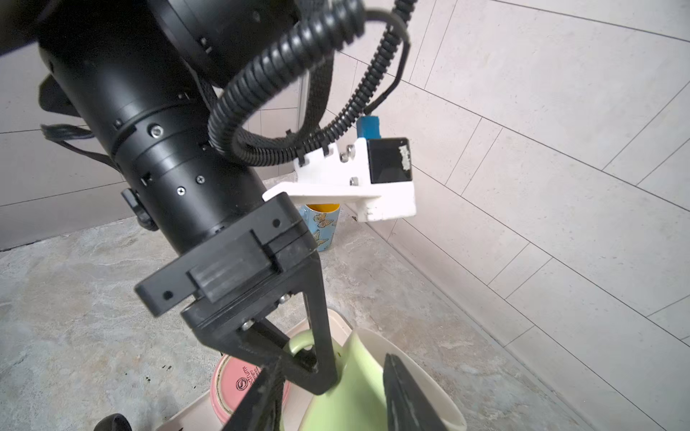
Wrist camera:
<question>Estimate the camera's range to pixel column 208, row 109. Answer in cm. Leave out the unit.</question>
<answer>11.8</answer>
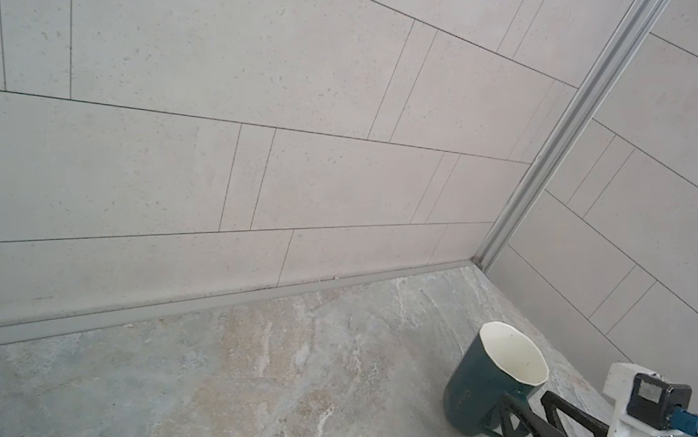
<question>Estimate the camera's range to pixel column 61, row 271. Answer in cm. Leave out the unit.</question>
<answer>42.7</answer>
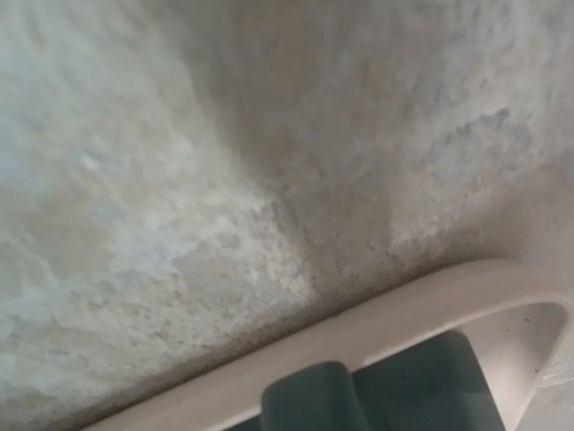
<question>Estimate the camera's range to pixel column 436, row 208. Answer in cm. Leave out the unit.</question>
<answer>8.8</answer>
